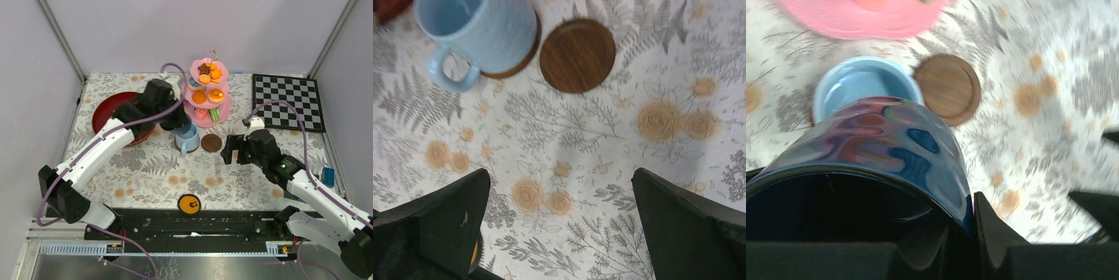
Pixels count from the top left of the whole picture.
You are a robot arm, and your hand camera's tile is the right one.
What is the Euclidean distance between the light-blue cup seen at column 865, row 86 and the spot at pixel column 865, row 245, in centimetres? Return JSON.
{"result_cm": 33.6}
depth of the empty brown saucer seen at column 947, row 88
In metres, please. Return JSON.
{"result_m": 0.395}
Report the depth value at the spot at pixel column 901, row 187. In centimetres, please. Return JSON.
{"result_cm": 9.4}
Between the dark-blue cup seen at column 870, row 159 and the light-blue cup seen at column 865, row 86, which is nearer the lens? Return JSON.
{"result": "dark-blue cup"}
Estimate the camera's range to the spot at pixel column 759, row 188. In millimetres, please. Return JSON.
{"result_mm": 99}
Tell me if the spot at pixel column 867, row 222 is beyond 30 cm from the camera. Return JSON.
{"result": false}
